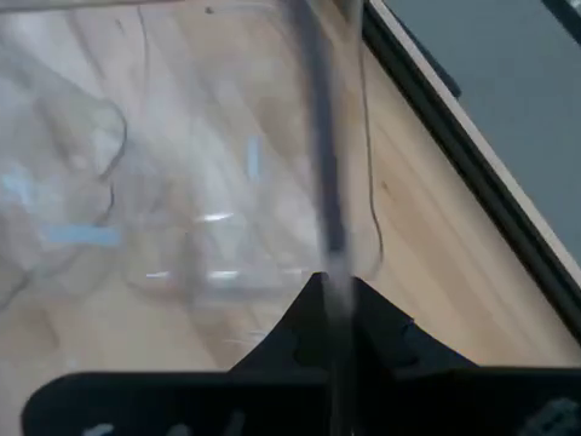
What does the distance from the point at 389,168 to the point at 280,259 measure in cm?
13.1

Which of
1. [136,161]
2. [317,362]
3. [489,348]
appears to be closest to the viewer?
[317,362]

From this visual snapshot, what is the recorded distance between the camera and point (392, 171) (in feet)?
1.195

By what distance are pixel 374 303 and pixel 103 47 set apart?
0.438 meters

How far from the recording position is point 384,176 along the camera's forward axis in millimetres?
364

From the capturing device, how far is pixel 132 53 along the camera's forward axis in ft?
1.346

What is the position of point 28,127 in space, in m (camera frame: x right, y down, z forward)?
(-0.263, -0.091, 0.398)

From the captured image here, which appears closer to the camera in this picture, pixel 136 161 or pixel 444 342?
pixel 444 342

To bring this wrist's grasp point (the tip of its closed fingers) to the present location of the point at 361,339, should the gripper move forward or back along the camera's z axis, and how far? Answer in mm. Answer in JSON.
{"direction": "back", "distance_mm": 33}

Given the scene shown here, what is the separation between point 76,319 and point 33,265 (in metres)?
0.067

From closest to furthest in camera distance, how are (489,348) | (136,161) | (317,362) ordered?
(317,362) < (489,348) < (136,161)

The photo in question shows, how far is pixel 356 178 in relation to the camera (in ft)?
1.201

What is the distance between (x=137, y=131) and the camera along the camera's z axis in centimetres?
39.1

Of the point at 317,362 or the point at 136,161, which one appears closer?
the point at 317,362

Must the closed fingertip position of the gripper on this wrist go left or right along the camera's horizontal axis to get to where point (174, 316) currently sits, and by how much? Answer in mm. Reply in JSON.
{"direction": "left", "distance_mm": 115}

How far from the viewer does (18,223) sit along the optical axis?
37.7cm

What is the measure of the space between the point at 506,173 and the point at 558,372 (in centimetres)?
34.9

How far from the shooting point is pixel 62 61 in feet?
1.354

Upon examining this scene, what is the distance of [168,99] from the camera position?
0.396 metres

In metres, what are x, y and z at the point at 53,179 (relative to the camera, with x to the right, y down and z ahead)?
(-0.230, -0.037, 0.384)

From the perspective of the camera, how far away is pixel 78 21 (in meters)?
0.423

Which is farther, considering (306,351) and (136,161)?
(136,161)

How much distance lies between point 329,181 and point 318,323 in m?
0.301

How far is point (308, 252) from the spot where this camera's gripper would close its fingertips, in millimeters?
247

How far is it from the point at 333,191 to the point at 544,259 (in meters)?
0.189

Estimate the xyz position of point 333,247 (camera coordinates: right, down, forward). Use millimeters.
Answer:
(39, 27, 354)

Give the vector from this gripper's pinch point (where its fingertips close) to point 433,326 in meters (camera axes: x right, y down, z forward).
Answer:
(0.110, 0.074, 0.224)
